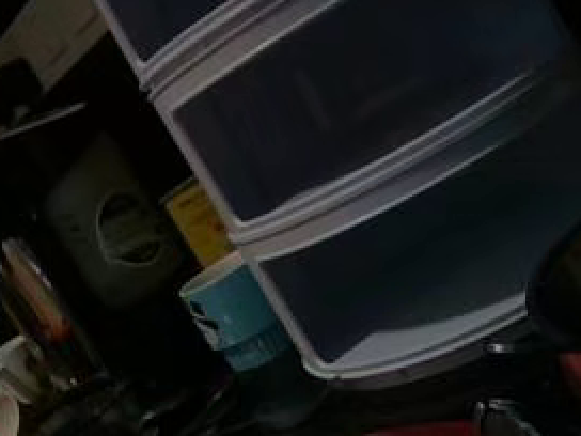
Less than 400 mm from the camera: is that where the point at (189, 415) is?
No.
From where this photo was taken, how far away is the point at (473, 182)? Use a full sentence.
The image puts the point at (473, 182) at a depth of 465 mm.
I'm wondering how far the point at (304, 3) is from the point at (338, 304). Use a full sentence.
The Euclidean distance from the point at (338, 304) to the point at (304, 3) measures 173 mm.
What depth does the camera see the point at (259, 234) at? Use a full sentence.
The depth of the point at (259, 234) is 500 mm.
